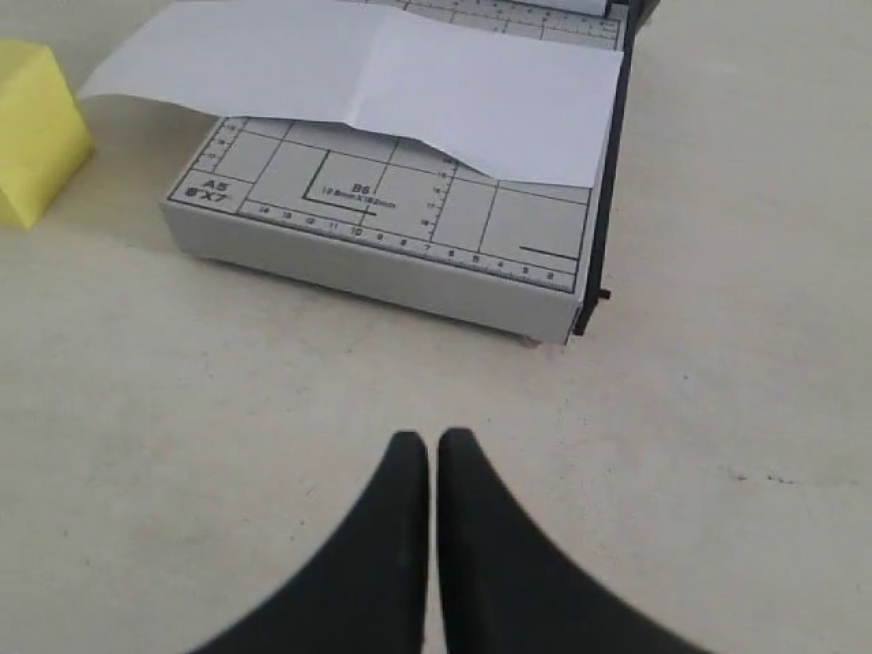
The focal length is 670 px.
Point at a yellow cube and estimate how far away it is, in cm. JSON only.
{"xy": [47, 142], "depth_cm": 31.5}
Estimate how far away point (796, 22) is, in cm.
45.1
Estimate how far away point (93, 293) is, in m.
0.296
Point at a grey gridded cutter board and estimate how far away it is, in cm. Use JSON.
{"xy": [368, 214], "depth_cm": 27.9}
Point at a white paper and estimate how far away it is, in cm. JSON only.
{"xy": [512, 105], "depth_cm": 32.5}
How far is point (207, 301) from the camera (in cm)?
29.5
